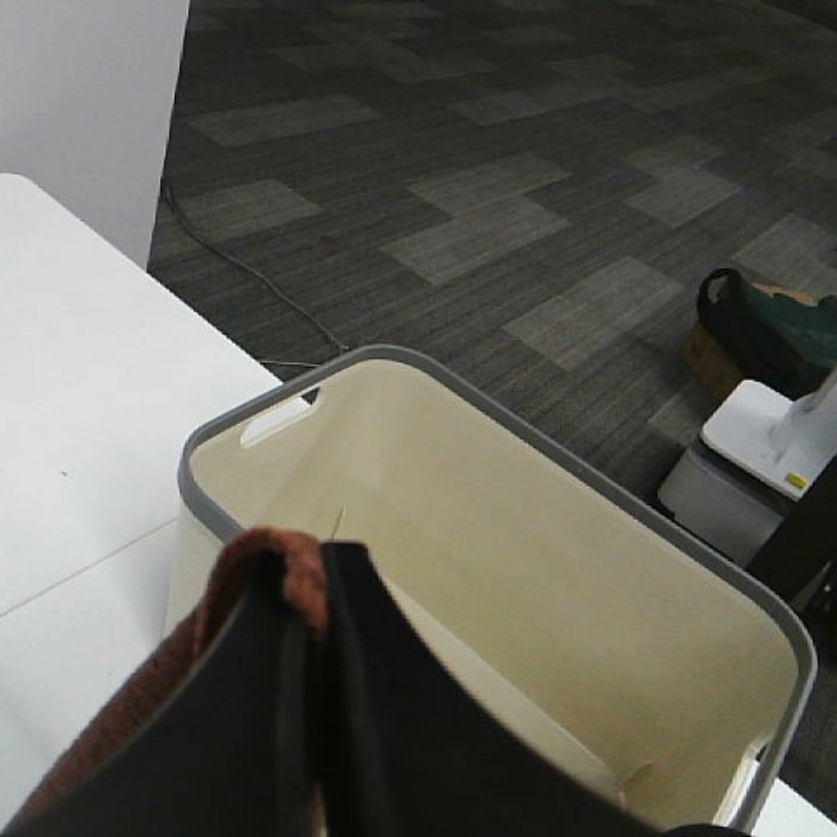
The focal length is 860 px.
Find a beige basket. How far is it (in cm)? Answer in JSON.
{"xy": [604, 635], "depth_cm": 62.7}
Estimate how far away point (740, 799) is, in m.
0.459
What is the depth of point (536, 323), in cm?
272.6
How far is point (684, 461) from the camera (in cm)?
198.3
